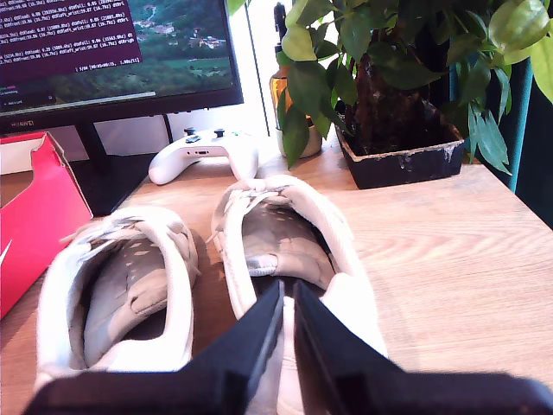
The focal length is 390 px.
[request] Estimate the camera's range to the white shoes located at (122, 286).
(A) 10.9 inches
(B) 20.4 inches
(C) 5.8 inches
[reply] A
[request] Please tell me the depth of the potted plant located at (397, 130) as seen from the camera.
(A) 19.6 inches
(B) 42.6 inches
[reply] A
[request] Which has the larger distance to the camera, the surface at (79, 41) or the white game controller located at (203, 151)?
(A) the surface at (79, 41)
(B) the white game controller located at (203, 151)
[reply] B
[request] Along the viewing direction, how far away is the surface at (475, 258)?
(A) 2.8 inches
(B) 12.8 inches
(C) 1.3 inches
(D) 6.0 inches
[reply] B
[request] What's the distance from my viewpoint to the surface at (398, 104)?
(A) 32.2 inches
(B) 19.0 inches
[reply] B
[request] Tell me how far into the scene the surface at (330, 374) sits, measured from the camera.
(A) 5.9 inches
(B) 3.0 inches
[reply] B
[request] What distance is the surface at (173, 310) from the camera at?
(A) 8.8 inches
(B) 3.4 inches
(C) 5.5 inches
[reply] A
